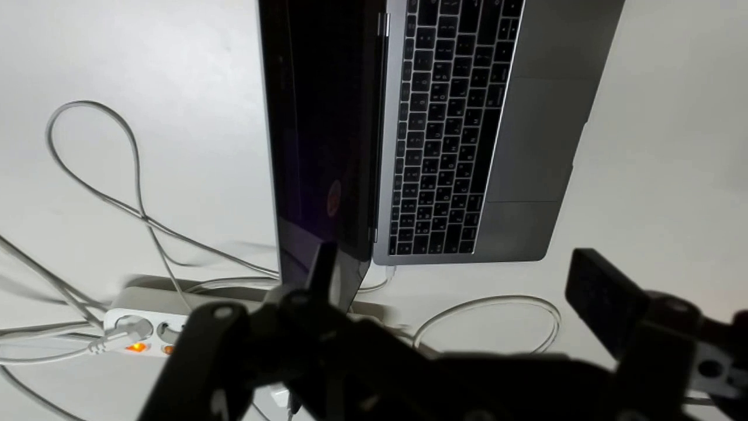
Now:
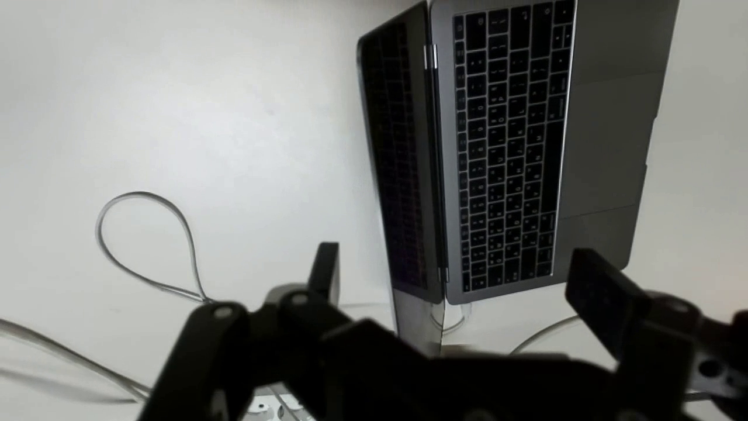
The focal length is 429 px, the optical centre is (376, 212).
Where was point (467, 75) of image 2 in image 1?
[416, 48]
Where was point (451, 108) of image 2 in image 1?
[397, 77]
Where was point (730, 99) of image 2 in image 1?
[656, 119]
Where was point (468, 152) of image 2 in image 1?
[409, 122]
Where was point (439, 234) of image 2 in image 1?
[372, 195]
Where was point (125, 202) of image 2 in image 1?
[79, 109]
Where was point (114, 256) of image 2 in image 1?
[61, 159]
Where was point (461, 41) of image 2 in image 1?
[414, 15]
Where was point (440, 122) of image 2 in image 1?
[385, 89]
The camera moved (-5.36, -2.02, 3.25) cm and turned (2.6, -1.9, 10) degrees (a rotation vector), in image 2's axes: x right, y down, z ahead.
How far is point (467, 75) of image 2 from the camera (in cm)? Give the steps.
In image 1: (416, 48)
Lens distortion: small
Corrected for the turn = (416, 48) rotated by (-2.6, 1.9, -10) degrees = (402, 64)
Disparity in x = 402 - 467 = -65 px
Pixels from centre = 402 - 376 = 26 px
Depth = (focal length × move right - pixels from centre × move ahead) / disparity = (429 × (-5.36) - 26 × 3.25) / (-65) = (-2299.44 - 84.5) / (-65) = -2383.94 / (-65) = 36.7 cm
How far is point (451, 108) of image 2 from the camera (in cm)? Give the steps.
In image 1: (397, 77)
Lens distortion: small
Corrected for the turn = (397, 77) rotated by (-2.6, 1.9, -10) degrees = (389, 95)
Disparity in x = 389 - 451 = -62 px
Pixels from centre = 389 - 376 = 13 px
Depth = (focal length × move right - pixels from centre × move ahead) / disparity = (429 × (-5.36) - 13 × 3.25) / (-62) = (-2299.44 - 42.25) / (-62) = -2341.69 / (-62) = 37.8 cm
